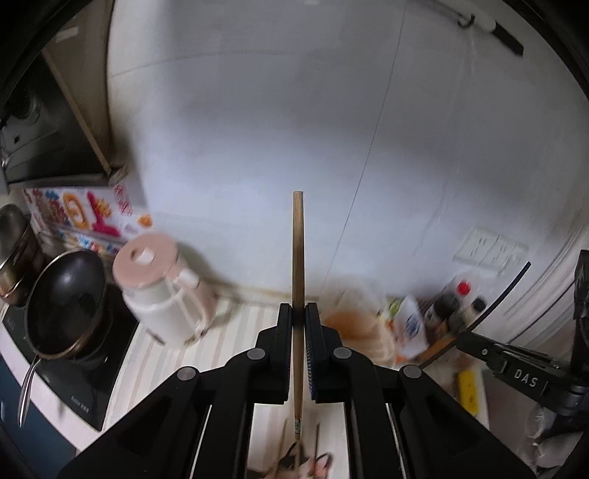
- closer to camera: pixel (379, 138) or pixel (173, 220)?
- pixel (379, 138)
- Which object has the greater depth, pixel (194, 375) or pixel (470, 183)?
- pixel (470, 183)
- Which is the far one, pixel (258, 150) or pixel (247, 372)?
- pixel (258, 150)
- Pixel (220, 276): less than 0.8 meters from camera? Yes or no?
- yes
- Roughly how far is pixel (194, 375) from pixel (379, 138) in the actual scene? A rough figure will do.
- 0.32 meters
